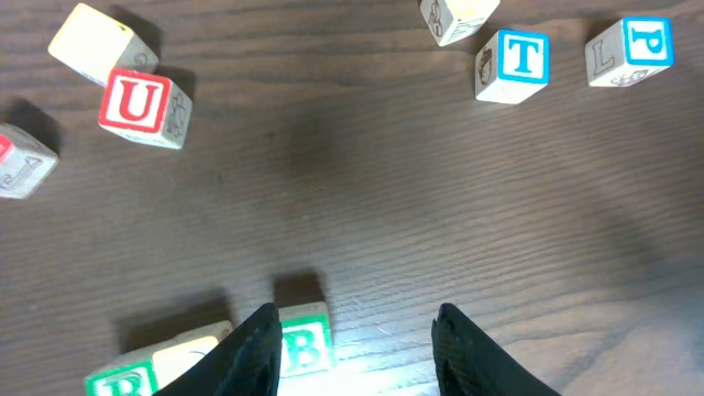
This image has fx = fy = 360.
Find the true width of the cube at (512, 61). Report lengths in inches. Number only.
1.6
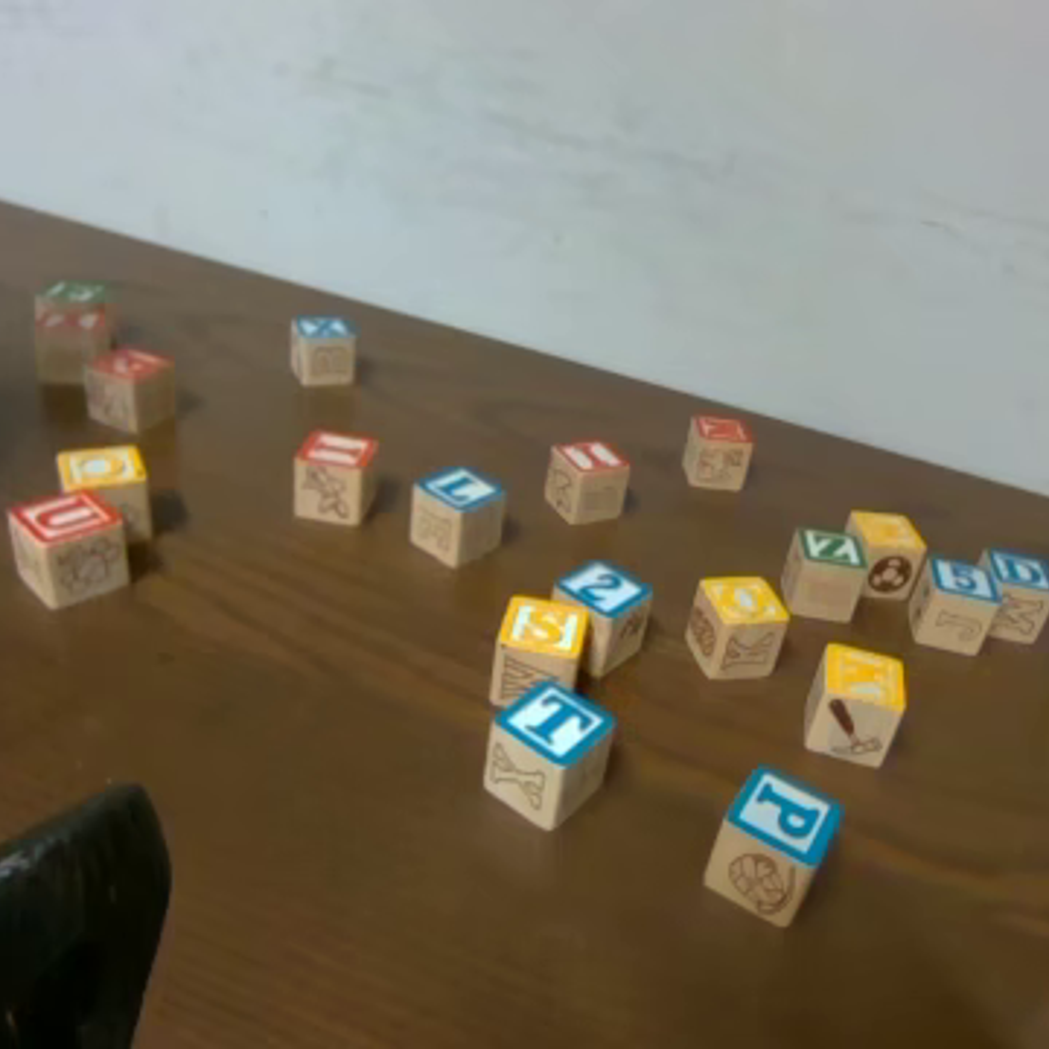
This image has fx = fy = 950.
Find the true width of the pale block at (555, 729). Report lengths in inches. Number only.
1.6
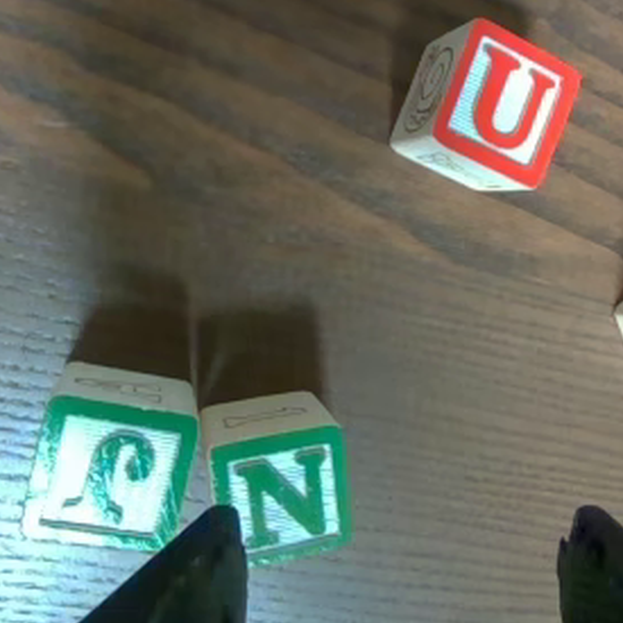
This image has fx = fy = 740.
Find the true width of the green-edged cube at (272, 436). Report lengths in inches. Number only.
1.1
